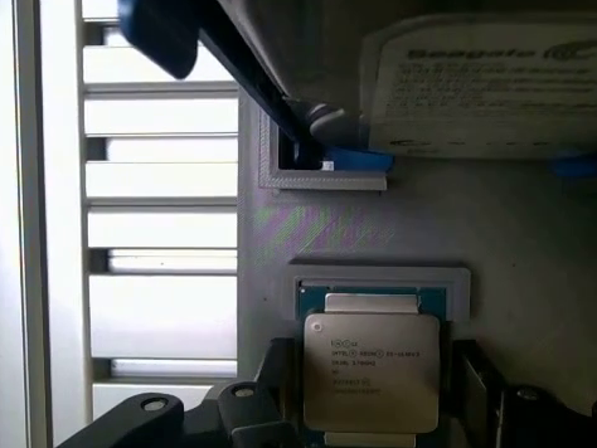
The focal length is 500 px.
Q1. i need the depth for the cpu at (369, 369)
A1. Approximately 15.0cm

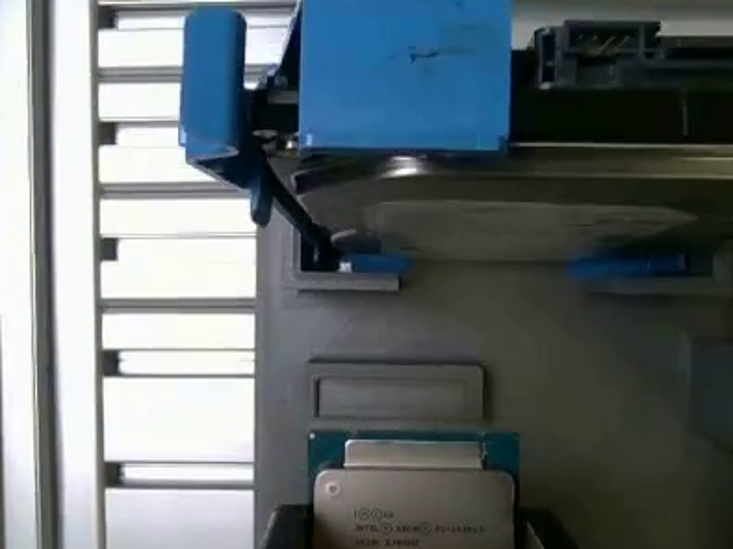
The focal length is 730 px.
Q2. i need the depth for the point at (38, 449)
A2. Approximately 25.1cm

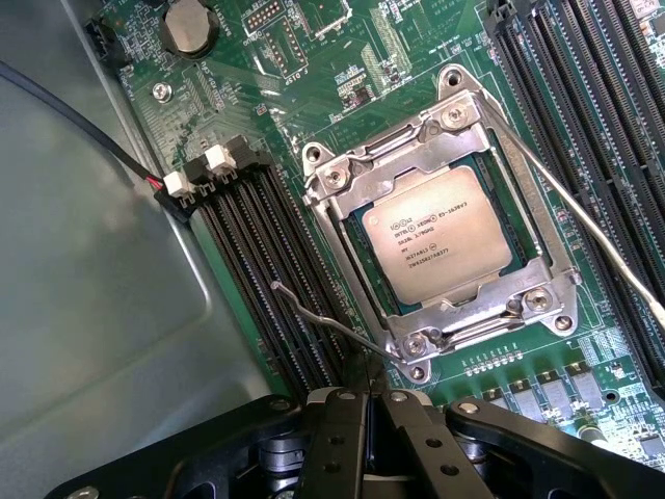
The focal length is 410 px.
Q3. i need the depth for the metal retention bracket at (454, 147)
A3. Approximately 13.8cm

